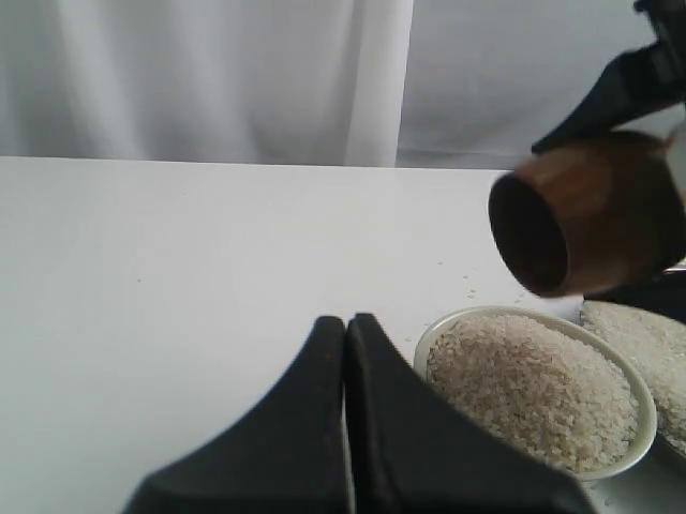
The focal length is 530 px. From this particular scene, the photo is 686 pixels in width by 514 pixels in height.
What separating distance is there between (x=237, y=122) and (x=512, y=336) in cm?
48.1

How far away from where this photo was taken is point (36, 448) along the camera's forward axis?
0.32 metres

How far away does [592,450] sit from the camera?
0.27m

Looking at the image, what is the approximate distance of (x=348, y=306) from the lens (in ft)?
1.41

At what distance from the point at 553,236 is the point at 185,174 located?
49.5 centimetres

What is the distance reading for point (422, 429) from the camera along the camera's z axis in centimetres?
7.0

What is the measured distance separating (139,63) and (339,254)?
0.37m

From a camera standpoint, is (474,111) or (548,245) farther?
(474,111)

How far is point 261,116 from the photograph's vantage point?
0.69 m

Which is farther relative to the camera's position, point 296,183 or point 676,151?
point 296,183

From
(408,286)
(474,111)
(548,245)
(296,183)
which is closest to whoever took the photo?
(548,245)

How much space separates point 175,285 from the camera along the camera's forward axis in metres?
0.45

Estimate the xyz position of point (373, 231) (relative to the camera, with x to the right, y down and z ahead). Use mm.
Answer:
(33, -1, 534)

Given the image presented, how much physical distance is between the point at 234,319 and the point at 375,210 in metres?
0.22

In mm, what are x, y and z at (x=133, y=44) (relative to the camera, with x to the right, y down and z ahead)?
(-248, -226, 636)

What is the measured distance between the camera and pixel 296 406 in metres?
0.08

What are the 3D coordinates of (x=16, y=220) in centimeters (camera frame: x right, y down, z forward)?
(-32.6, -1.3, 53.7)

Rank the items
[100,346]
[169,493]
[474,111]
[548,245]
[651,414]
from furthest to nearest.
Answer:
1. [474,111]
2. [100,346]
3. [651,414]
4. [548,245]
5. [169,493]

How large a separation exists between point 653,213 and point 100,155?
67.6 centimetres

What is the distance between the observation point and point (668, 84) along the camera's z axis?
200mm

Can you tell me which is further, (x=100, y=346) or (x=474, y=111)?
(x=474, y=111)

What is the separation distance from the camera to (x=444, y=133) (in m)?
0.74

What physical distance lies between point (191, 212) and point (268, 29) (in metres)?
0.24
